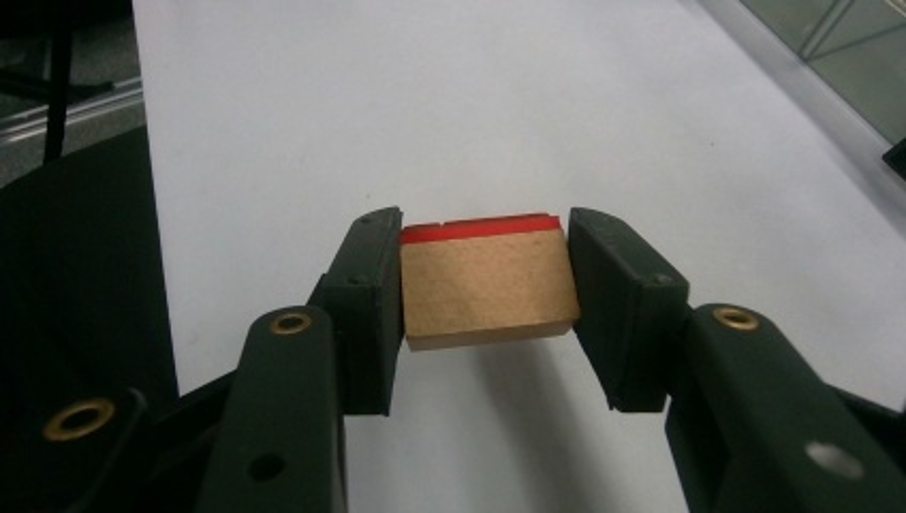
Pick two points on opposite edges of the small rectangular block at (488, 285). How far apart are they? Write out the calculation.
Real size ≈ 2.6 cm
Opposite edges: (481, 220), (494, 341)
Size in the image = sqrt((494 - 481)^2 + (341 - 220)^2) = 122 px
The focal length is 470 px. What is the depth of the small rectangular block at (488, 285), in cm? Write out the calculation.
Distance = focal length * real size / size in the image = 470 * 2.6 / 122 = 10.0 cm
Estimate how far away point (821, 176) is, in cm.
14.5
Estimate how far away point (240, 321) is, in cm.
13.8
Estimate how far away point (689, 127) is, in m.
0.16
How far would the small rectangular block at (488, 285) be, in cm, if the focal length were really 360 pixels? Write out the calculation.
Distance = focal length * real size / size in the image = 360 * 2.6 / 122 = 7.7 cm
